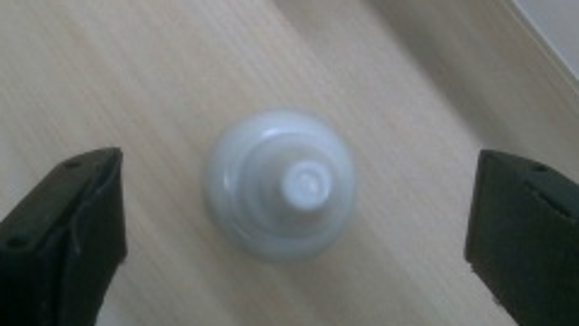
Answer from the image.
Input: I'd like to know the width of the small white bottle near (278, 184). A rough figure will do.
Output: 4 centimeters
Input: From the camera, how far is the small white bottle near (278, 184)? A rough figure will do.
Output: 15 centimeters
